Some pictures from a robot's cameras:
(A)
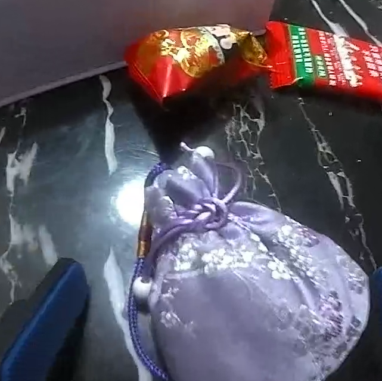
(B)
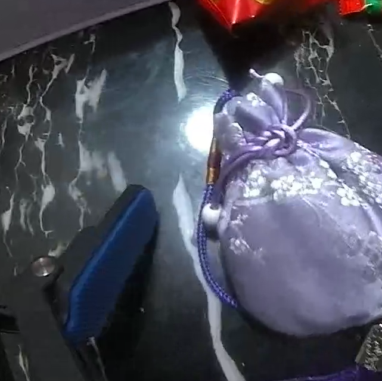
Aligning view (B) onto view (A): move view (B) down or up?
down
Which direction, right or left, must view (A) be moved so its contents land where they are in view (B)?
right
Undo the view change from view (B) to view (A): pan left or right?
left
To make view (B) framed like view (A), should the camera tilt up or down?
up
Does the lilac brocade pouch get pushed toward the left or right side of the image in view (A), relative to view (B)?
left
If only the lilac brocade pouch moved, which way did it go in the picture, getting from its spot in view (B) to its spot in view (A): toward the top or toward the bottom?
toward the bottom
